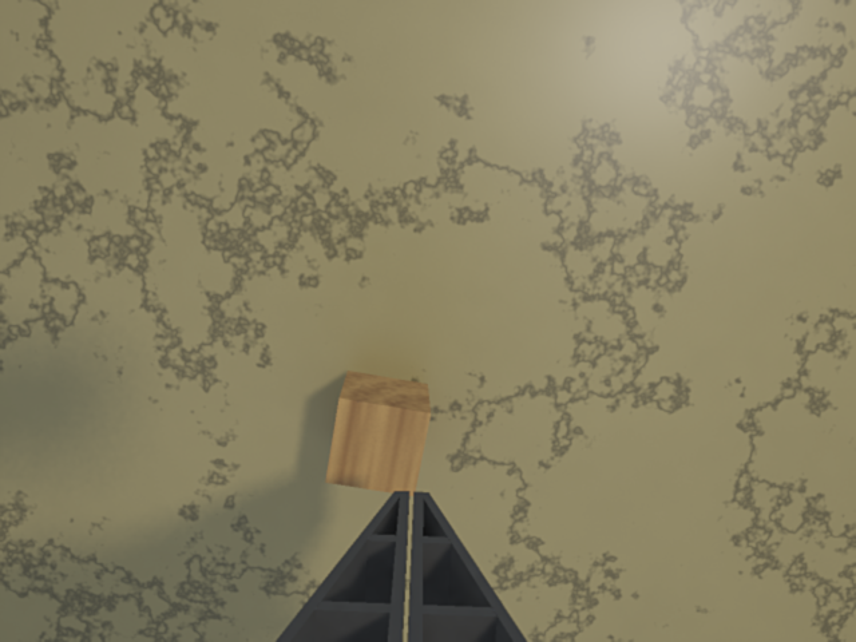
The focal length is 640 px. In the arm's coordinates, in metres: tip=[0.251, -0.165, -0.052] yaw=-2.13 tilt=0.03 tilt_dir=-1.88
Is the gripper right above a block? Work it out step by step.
Block: pixel (379, 434)
Where the gripper would land: (409, 461)
Offset right in the picture ≈ -0.010 m
Offset up in the picture ≈ 0.009 m
Picture right, in the arm's axes = (cos(yaw), sin(yaw)) = (cos(-2.13), sin(-2.13)) = (-0.531, -0.848)
Picture up, in the arm's axes = (-sin(yaw), cos(yaw)) = (0.848, -0.531)
Move = offset right * picture right + offset up * picture up = -0.010 * (-0.531, -0.848) + 0.009 * (0.848, -0.531) = (0.013, 0.004) m
New position = tip + move = (0.251, -0.165) + (0.013, 0.004) = (0.264, -0.161) m
Distance to move = sqrt(0.013^2 + 0.004^2) = 0.014 m
Lined up (within 0.02 m)? 0.014 < 0.02, so yes
